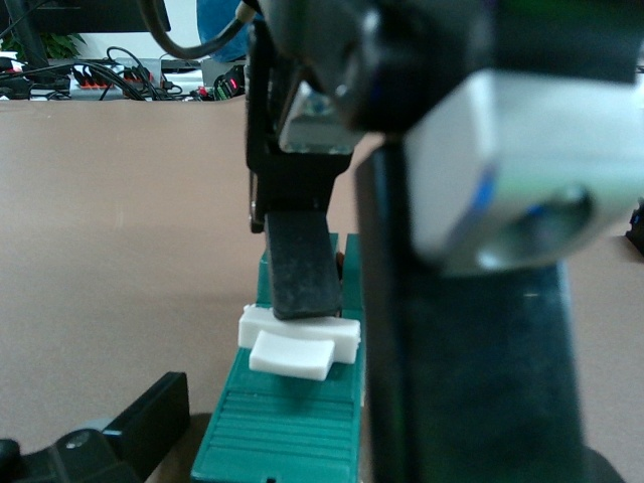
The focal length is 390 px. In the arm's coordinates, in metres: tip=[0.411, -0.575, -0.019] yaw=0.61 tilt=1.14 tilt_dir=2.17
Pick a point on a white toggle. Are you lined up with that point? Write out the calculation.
White toggle: pixel (298, 347)
Spot straight below the gripper: (300, 393)
Gap right in the image ≈ 0.002 m
Gap up in the image ≈ -0.026 m (measured parallel to the ground, though from here the point appears above the landing spot)
Image right, in the arm's axes = (cos(yaw), sin(yaw)) = (cos(0.61), sin(0.61)) = (0.820, 0.573)
Image up, in the arm's axes = (-sin(yaw), cos(yaw)) = (-0.573, 0.820)
Move = gap right × image right + gap up × image up = 0.002 × (0.820, 0.573) + (-0.026) × (-0.573, 0.820) = (0.017, -0.020) m
New position = tip + move = (0.411, -0.575) + (0.017, -0.020) = (0.428, -0.595) m
Length of the move = √(0.017² + (-0.020)²) = 0.026 m
Lined up (within 0.02 m)? 0.026 ≥ 0.02, so no
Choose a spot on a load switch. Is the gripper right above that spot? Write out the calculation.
Load switch: pixel (287, 428)
Spot straight below the gripper: (300, 393)
Gap right in the image ≈ -0.001 m
Gap up in the image ≈ -0.042 m
Image right, in the arm's axes = (cos(yaw), sin(yaw)) = (cos(0.61), sin(0.61)) = (0.820, 0.573)
Image up, in the arm's axes = (-sin(yaw), cos(yaw)) = (-0.573, 0.820)
Move = gap right × image right + gap up × image up = -0.001 × (0.820, 0.573) + (-0.042) × (-0.573, 0.820) = (0.023, -0.035) m
New position = tip + move = (0.411, -0.575) + (0.023, -0.035) = (0.434, -0.610) m
Length of the move = √(0.023² + (-0.035)²) = 0.042 m
Lined up (within 0.02 m)? 0.042 ≥ 0.02, so no
